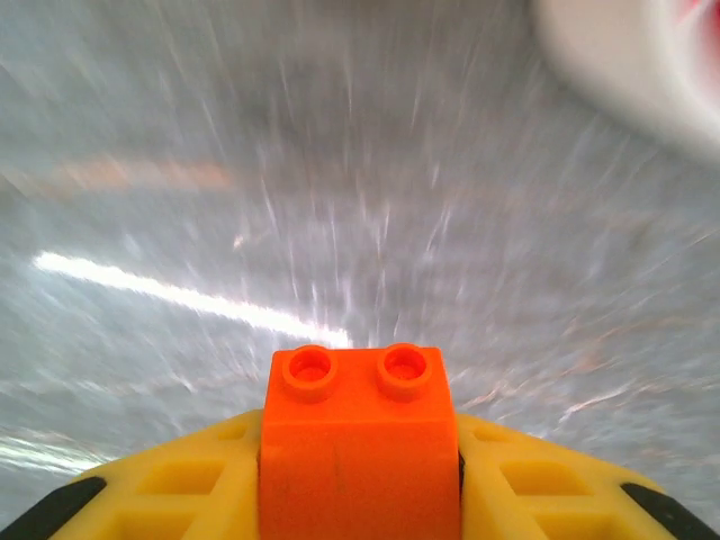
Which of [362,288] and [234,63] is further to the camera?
[362,288]

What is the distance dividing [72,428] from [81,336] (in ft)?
0.141

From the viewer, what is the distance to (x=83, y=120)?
0.139 meters

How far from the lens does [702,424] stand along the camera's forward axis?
24.9 cm

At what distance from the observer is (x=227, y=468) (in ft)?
0.220

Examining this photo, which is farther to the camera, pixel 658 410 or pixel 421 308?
pixel 658 410

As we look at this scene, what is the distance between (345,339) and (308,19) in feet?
0.388

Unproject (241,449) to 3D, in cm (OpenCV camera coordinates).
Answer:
(-1.9, 2.9, 7.2)

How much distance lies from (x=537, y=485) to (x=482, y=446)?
1.0 cm

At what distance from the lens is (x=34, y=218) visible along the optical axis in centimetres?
14.7

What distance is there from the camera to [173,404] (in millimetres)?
182

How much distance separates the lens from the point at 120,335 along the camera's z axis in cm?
16.7

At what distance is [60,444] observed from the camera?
18.0 cm

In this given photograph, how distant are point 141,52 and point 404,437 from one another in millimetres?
136

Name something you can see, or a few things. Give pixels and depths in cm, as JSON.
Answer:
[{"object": "orange lego", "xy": [354, 444], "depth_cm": 6.9}]

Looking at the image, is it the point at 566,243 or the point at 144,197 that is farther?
the point at 566,243

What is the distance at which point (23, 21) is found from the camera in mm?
127

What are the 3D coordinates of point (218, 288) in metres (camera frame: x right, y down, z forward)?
(-0.051, 0.007, 0.167)
